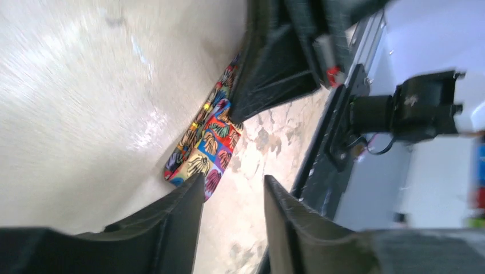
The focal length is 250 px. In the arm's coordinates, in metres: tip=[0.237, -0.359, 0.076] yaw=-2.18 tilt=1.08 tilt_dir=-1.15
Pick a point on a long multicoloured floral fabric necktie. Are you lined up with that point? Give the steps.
Long multicoloured floral fabric necktie: at (202, 152)
Going straight down, the gripper lands at: (180, 169)
Gap right in the picture ≈ 0.007 m
Gap up in the picture ≈ 0.013 m
Picture right, in the arm's axes = (cos(yaw), sin(yaw)) = (cos(-2.18), sin(-2.18)) = (-0.572, -0.820)
Picture up, in the arm's axes = (-sin(yaw), cos(yaw)) = (0.820, -0.572)
Move = gap right × picture right + gap up × picture up = 0.007 × (-0.572, -0.820) + 0.013 × (0.820, -0.572) = (0.007, -0.013) m
Target = tip + move = (0.237, -0.359) + (0.007, -0.013) = (0.244, -0.372) m
Length of the move = √(0.007² + (-0.013)²) = 0.015 m
Lined up (within 0.02 m)? 0.015 < 0.02, so yes
